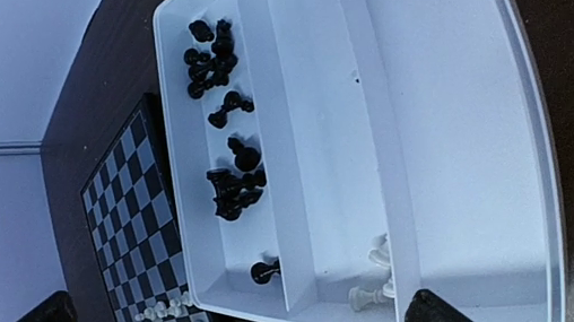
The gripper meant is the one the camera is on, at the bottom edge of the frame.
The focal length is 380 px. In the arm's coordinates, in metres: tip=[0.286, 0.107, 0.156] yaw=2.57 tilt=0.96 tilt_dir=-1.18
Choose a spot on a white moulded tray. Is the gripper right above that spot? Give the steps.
White moulded tray: pixel (398, 123)
Spot straight below the gripper: (440, 224)
Offset right in the picture ≈ -0.025 m
Offset up in the picture ≈ 0.056 m
Picture right, in the arm's axes = (cos(yaw), sin(yaw)) = (cos(2.57), sin(2.57)) = (-0.841, 0.541)
Picture up, in the arm's axes = (-sin(yaw), cos(yaw)) = (-0.541, -0.841)
Move = offset right * picture right + offset up * picture up = -0.025 * (-0.841, 0.541) + 0.056 * (-0.541, -0.841) = (-0.009, -0.061) m
Target = tip + move = (0.286, 0.107) + (-0.009, -0.061) = (0.277, 0.046) m
Distance to move = sqrt((-0.009)^2 + (-0.061)^2) = 0.062 m
Lined up (within 0.02 m)? 0.062 >= 0.02, so no
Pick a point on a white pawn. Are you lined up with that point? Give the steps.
White pawn: pixel (361, 298)
Spot straight below the gripper: (440, 224)
Offset right in the picture ≈ -0.045 m
Offset up in the picture ≈ -0.050 m
Picture right, in the arm's axes = (cos(yaw), sin(yaw)) = (cos(2.57), sin(2.57)) = (-0.841, 0.541)
Picture up, in the arm's axes = (-sin(yaw), cos(yaw)) = (-0.541, -0.841)
Move = offset right * picture right + offset up * picture up = -0.045 * (-0.841, 0.541) + (-0.050) * (-0.541, -0.841) = (0.065, 0.018) m
Target = tip + move = (0.286, 0.107) + (0.065, 0.018) = (0.351, 0.125) m
Distance to move = sqrt(0.065^2 + 0.018^2) = 0.067 m
Lined up (within 0.02 m)? 0.067 >= 0.02, so no
